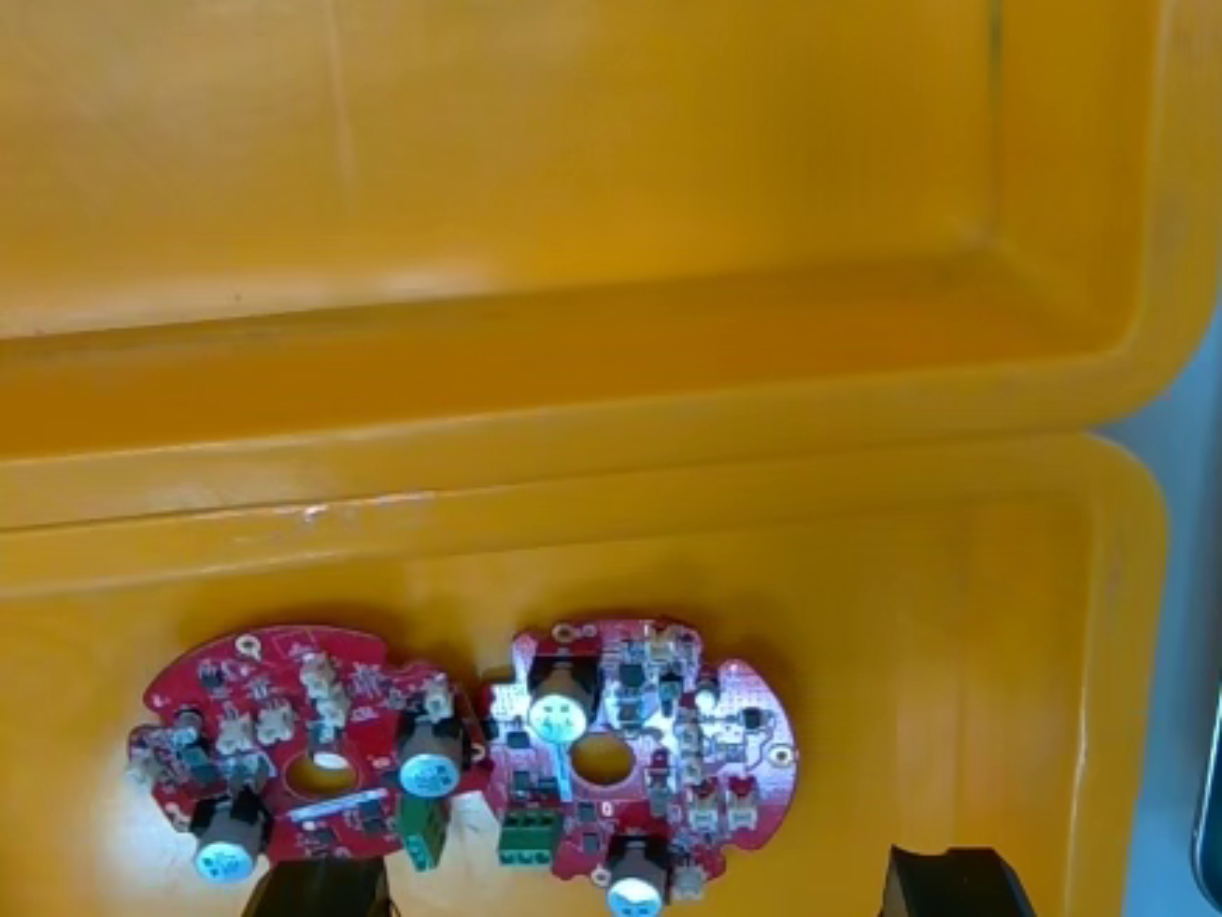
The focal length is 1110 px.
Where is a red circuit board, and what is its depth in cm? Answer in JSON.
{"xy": [278, 716], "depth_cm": 28.8}
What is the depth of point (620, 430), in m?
0.21
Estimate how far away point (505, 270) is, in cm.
26.6
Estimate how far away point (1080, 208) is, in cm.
22.9
